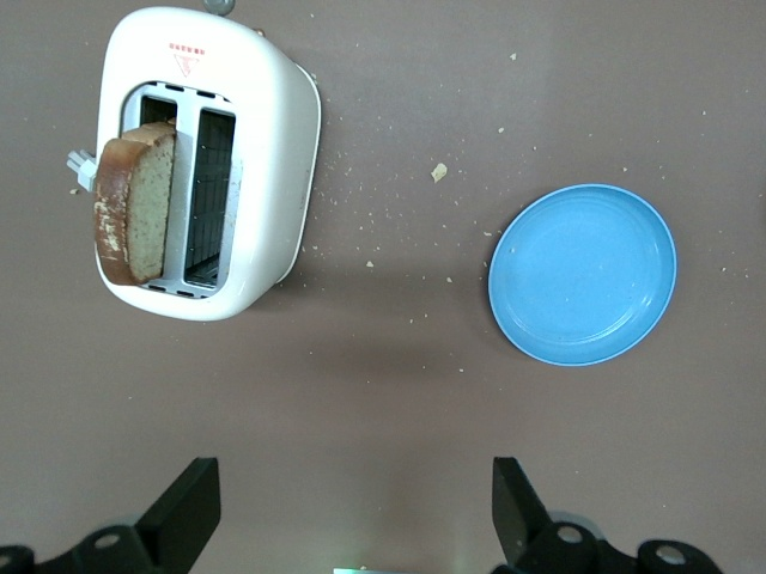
Cutting the print down the middle and keeping only the right piece, would you still have most of the toaster at (243, 104)? Answer in JSON. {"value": "no"}
If this image were displayed normally, would the bread slice at (134, 176) show up on the right or left half? Answer in JSON. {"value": "left"}
